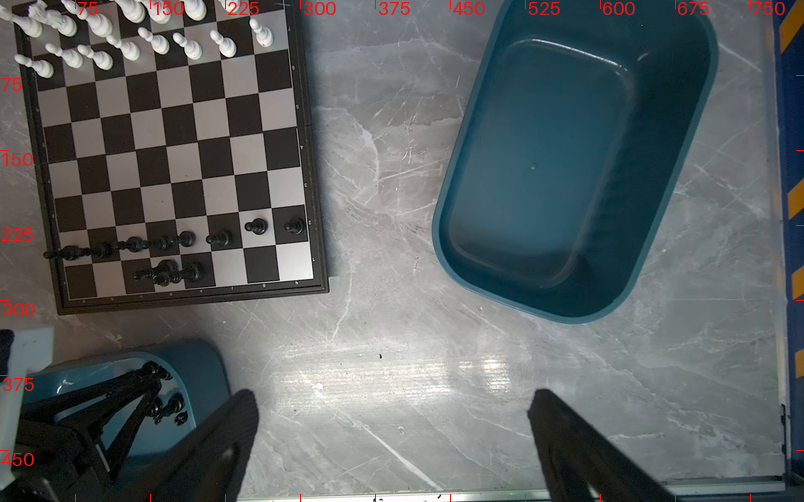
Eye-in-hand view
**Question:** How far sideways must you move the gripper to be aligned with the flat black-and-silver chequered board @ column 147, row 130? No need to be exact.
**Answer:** Left: 25 cm

